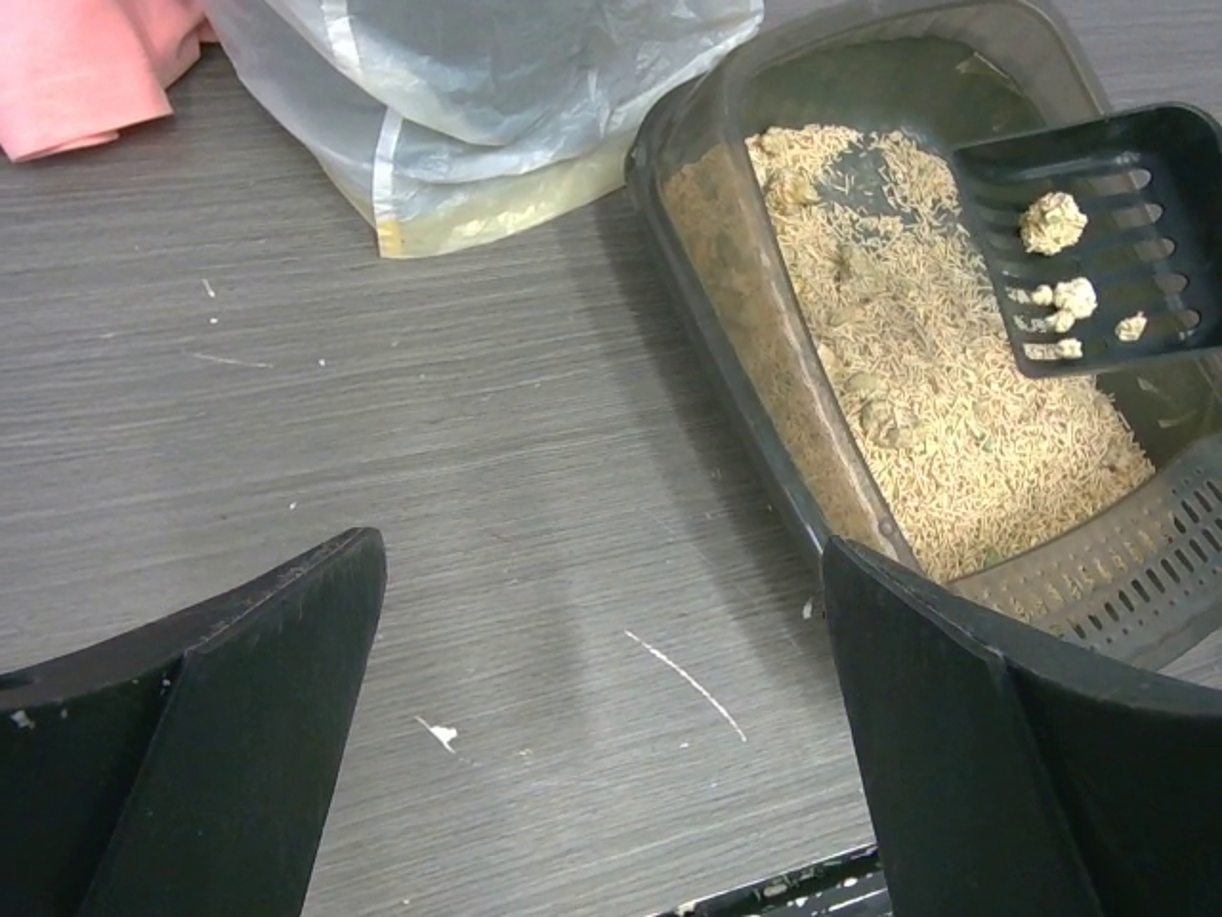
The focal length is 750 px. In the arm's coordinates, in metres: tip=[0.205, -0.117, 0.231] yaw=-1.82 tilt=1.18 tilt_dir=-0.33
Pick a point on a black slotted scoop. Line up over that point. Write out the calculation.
Black slotted scoop: pixel (1138, 170)
Where the gripper would land: (514, 626)
Offset right in the image ≈ 0.240 m
Offset up in the image ≈ 0.182 m
Image right, in the arm's axes = (cos(yaw), sin(yaw)) = (cos(-1.82), sin(-1.82)) = (-0.247, -0.969)
Image up, in the arm's axes = (-sin(yaw), cos(yaw)) = (0.969, -0.247)
Move = offset right × image right + offset up × image up = 0.240 × (-0.247, -0.969) + 0.182 × (0.969, -0.247) = (0.117, -0.278) m
Goal = tip + move = (0.205, -0.117) + (0.117, -0.278) = (0.322, -0.395) m
Length of the move = √(0.117² + (-0.278)²) = 0.302 m
Lined up before the move (within 0.02 m)? 0.302 ≥ 0.02, so no
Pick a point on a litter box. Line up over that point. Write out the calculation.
Litter box: pixel (1127, 583)
Where the gripper would land: (514, 626)
Offset right in the image ≈ 0.270 m
Offset up in the image ≈ 0.019 m
Image right, in the arm's axes = (cos(yaw), sin(yaw)) = (cos(-1.82), sin(-1.82)) = (-0.247, -0.969)
Image up, in the arm's axes = (-sin(yaw), cos(yaw)) = (0.969, -0.247)
Move = offset right × image right + offset up × image up = 0.270 × (-0.247, -0.969) + 0.019 × (0.969, -0.247) = (-0.048, -0.266) m
Goal = tip + move = (0.205, -0.117) + (-0.048, -0.266) = (0.157, -0.383) m
Length of the move = √((-0.048)² + (-0.266)²) = 0.270 m
Lined up before the move (within 0.02 m)? 0.270 ≥ 0.02, so no
